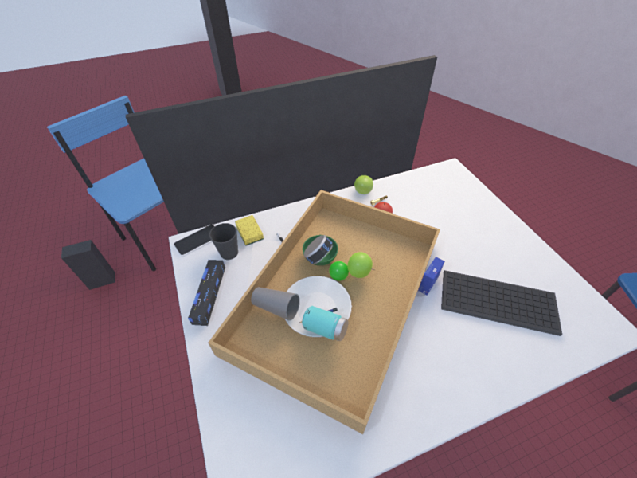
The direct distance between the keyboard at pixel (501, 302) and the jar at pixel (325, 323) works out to 49.6 centimetres.
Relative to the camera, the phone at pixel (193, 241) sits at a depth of 114.4 centimetres.
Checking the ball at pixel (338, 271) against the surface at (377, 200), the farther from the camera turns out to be the surface at (377, 200).
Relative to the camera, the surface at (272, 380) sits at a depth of 81.8 centimetres.
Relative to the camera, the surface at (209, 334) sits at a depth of 94.5 centimetres.
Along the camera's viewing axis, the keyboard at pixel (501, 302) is 98.0 centimetres out.
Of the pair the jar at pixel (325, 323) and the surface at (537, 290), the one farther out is the surface at (537, 290).
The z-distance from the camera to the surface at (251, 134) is 131.3 centimetres.
